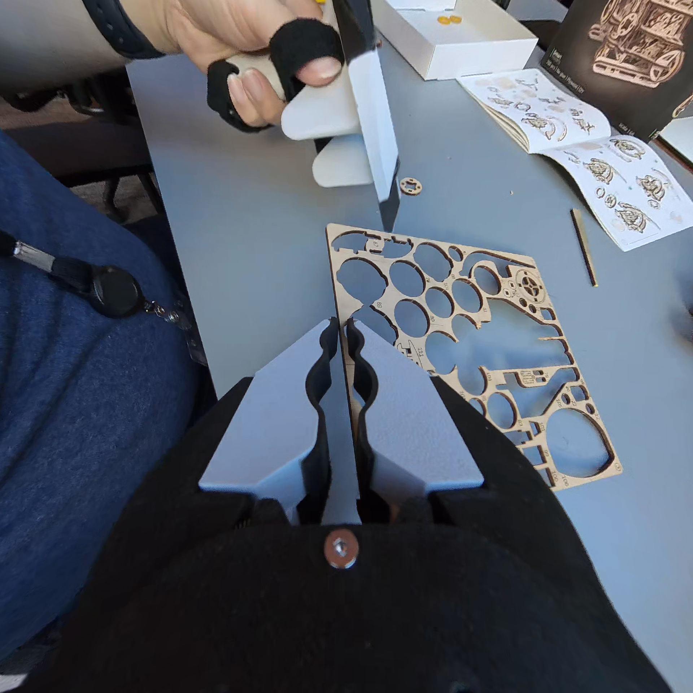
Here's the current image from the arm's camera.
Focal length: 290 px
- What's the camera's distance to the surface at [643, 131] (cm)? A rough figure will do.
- Depth: 35 cm.
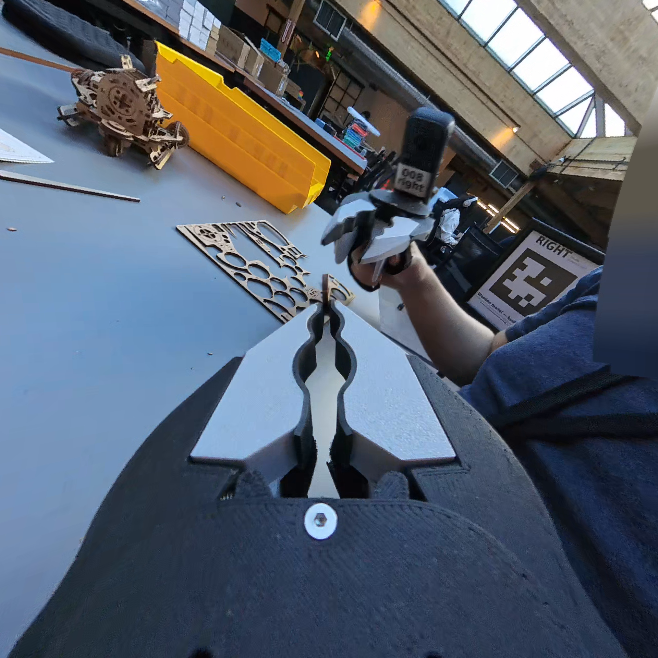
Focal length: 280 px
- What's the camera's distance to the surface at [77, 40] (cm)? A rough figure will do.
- Depth: 43 cm.
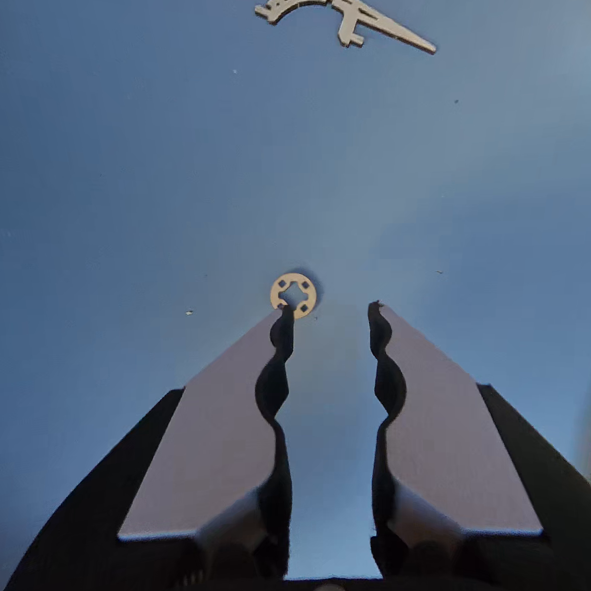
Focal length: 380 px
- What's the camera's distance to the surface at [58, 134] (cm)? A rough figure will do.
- Depth: 20 cm.
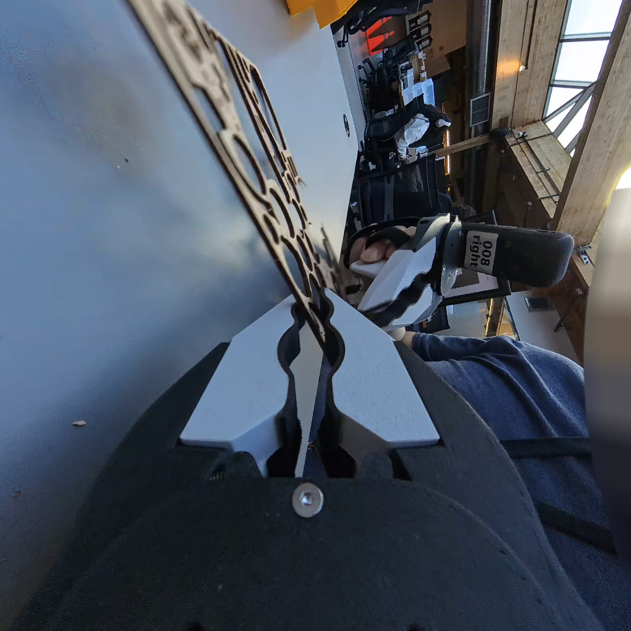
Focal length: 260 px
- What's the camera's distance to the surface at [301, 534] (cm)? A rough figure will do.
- Depth: 5 cm.
